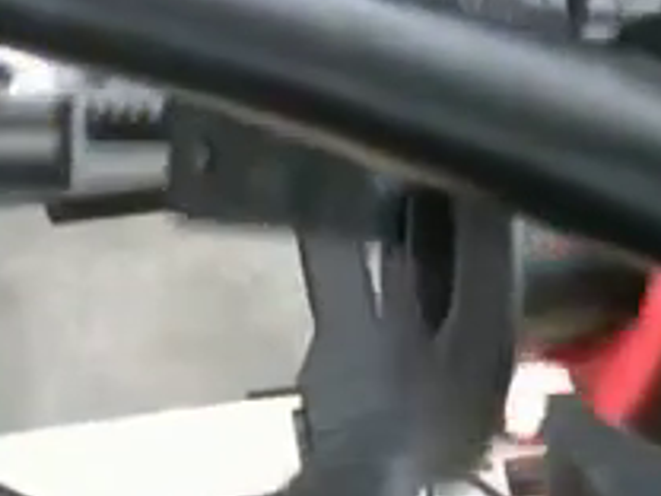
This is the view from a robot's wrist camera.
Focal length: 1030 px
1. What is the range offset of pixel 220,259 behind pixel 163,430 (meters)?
1.62
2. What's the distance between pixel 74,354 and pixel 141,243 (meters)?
0.41
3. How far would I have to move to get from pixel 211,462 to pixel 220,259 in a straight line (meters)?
1.68
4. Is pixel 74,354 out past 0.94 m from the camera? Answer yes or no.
Yes.
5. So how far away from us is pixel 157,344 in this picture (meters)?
2.19
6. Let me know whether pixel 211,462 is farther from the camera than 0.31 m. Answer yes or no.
Yes.
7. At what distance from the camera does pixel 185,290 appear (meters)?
2.34
